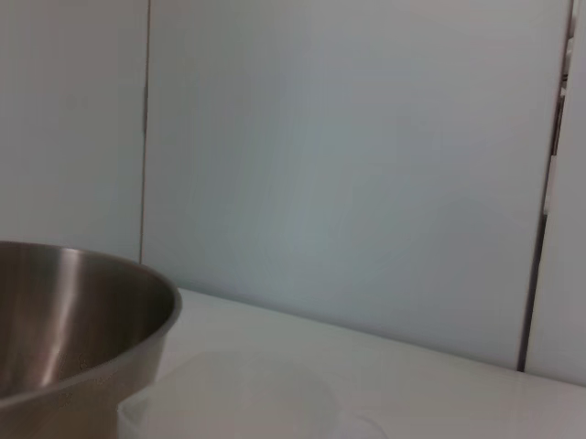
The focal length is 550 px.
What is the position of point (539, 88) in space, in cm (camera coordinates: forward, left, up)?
(42.2, -18.1, 10.0)

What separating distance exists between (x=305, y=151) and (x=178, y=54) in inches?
6.93

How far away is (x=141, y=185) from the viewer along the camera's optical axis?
2.032ft

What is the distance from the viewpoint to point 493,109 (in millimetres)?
440

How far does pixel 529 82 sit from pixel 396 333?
239mm

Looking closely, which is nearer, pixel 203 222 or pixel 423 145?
pixel 423 145

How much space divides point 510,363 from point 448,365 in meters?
0.05

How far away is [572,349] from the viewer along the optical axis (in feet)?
1.42

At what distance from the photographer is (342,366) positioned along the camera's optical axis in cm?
42.9

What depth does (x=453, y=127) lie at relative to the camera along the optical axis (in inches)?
17.99

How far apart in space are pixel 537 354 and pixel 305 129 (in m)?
0.28

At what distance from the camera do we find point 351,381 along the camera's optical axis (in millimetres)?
403

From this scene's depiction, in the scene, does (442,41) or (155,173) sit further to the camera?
(155,173)

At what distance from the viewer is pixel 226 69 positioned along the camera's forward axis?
55.2 centimetres

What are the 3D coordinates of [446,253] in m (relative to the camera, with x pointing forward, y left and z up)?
(0.473, -0.125, -0.028)

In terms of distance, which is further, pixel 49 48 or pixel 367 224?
pixel 49 48

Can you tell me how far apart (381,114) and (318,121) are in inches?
2.42

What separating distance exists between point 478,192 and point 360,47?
0.16 m

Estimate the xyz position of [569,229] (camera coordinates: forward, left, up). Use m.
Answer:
(0.424, -0.205, -0.006)

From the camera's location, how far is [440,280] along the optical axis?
478mm

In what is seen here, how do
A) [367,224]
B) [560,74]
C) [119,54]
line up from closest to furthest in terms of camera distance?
[560,74], [367,224], [119,54]

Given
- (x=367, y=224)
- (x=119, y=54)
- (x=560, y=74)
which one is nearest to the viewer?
(x=560, y=74)

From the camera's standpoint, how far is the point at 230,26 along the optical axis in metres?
0.54
